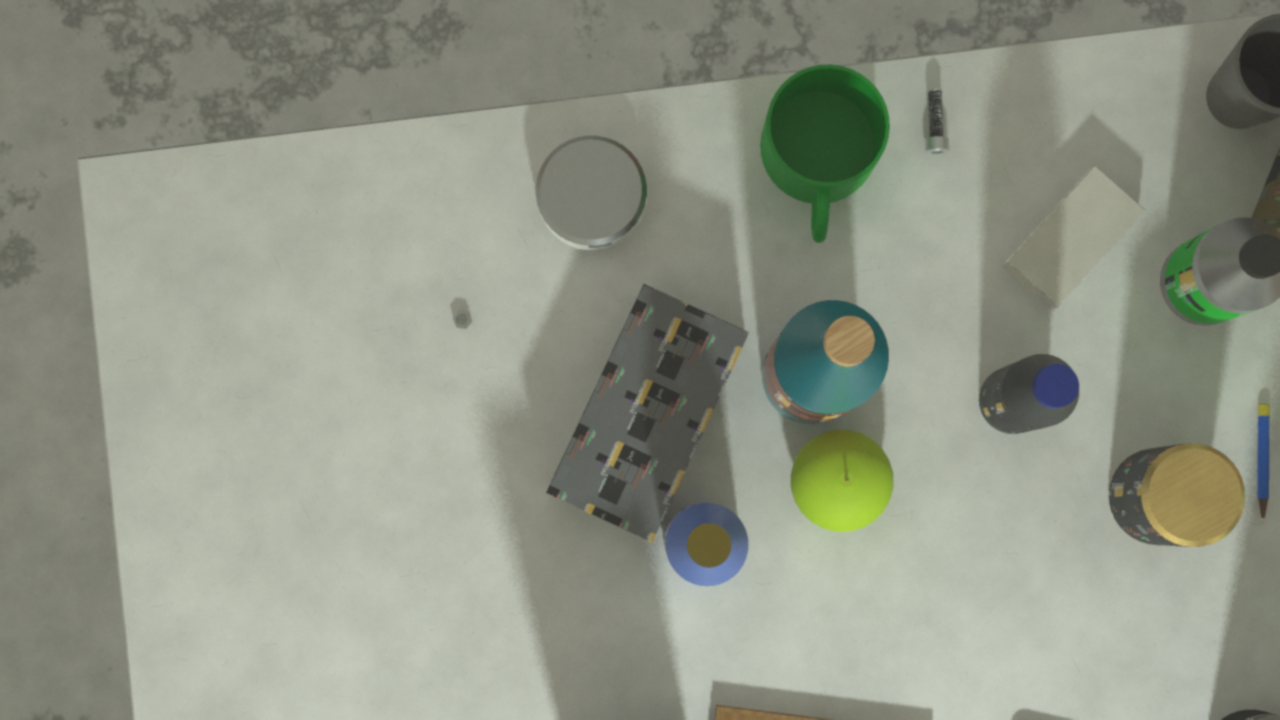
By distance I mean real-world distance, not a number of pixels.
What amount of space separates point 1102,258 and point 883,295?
16.8 cm

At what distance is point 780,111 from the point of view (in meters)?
1.523

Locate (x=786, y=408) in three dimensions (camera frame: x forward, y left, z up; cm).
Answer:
(143.7, -10.8, -3.6)

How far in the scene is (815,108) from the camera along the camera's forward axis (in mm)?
1523

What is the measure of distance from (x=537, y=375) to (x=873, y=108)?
328mm

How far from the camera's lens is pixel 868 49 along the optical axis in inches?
91.02

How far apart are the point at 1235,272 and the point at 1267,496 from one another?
0.207 m

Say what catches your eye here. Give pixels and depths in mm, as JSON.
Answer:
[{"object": "mug", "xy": [824, 137], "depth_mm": 1521}, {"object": "cup", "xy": [1256, 75], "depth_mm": 1522}]

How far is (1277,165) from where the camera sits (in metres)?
1.503

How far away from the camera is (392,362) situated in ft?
4.964

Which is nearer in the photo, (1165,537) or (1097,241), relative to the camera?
(1165,537)

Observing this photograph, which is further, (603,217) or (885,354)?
(603,217)

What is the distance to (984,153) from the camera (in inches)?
59.96

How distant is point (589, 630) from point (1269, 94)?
2.201 ft

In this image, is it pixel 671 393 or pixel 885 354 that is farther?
pixel 671 393

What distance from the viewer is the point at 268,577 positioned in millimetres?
1500

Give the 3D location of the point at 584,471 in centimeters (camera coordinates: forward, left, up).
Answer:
(144.3, 4.1, -8.2)

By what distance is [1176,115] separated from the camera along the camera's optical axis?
1.524 metres
